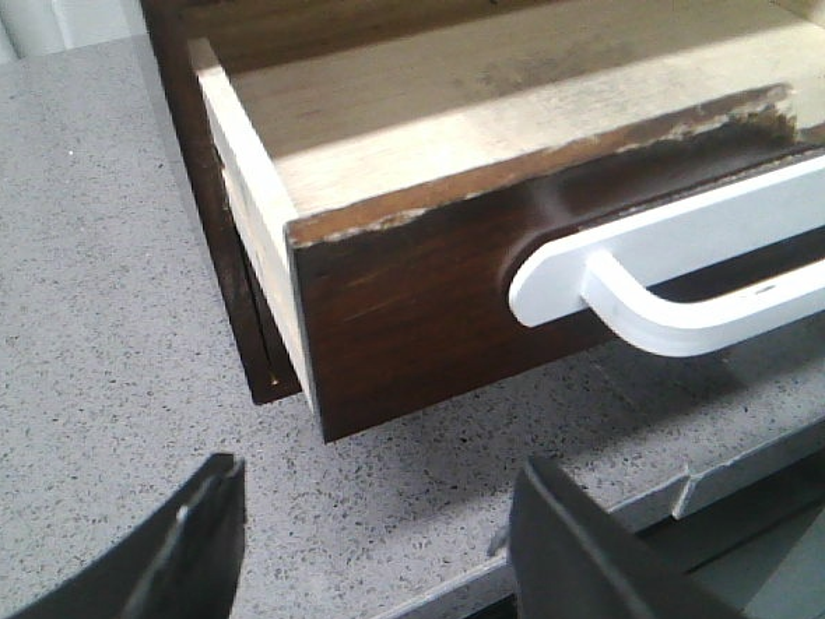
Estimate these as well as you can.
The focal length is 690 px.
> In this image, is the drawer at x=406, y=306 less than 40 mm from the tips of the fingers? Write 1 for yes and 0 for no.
0
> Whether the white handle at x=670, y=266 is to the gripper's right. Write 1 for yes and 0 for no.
1
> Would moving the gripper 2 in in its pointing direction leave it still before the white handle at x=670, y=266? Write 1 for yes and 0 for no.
1
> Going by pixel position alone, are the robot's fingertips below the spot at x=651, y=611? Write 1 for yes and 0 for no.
0
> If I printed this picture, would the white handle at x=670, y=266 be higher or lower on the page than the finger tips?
higher
